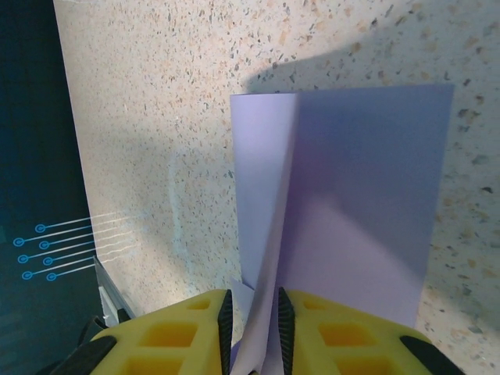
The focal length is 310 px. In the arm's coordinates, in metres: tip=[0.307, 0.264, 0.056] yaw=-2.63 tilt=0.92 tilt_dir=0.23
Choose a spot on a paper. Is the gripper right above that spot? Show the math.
Paper: pixel (360, 191)
Where the gripper would land: (348, 260)
Offset right in the picture ≈ 0.004 m
Offset up in the picture ≈ 0.029 m
Picture right, in the arm's axes = (cos(yaw), sin(yaw)) = (cos(-2.63), sin(-2.63)) = (-0.872, -0.490)
Picture up, in the arm's axes = (-sin(yaw), cos(yaw)) = (0.490, -0.872)
Move = offset right * picture right + offset up * picture up = 0.004 * (-0.872, -0.490) + 0.029 * (0.490, -0.872) = (0.011, -0.027) m
New position = tip + move = (0.307, 0.264) + (0.011, -0.027) = (0.318, 0.237) m
Length of the move = sqrt(0.011^2 + (-0.027)^2) = 0.029 m
Lined up (within 0.02 m)? 0.029 >= 0.02, so no
